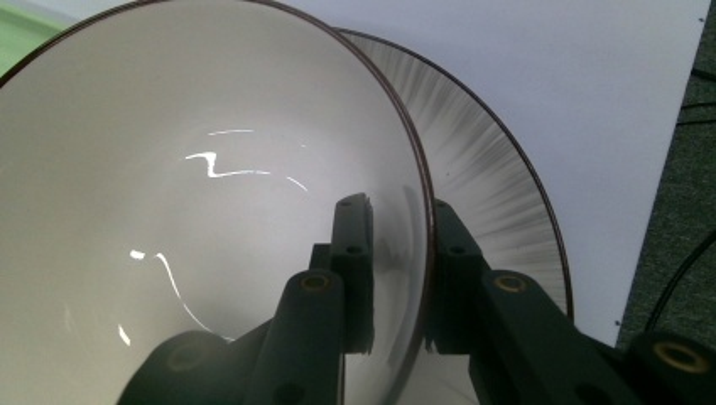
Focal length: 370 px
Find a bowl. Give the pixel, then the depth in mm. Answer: (210,188), 137 mm
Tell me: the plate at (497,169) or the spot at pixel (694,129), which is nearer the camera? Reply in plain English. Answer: The closer one is the plate at (497,169).
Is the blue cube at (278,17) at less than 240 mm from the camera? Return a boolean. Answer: I can't find the blue cube in this picture.
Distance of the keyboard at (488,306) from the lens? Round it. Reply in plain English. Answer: I can't see the keyboard here.
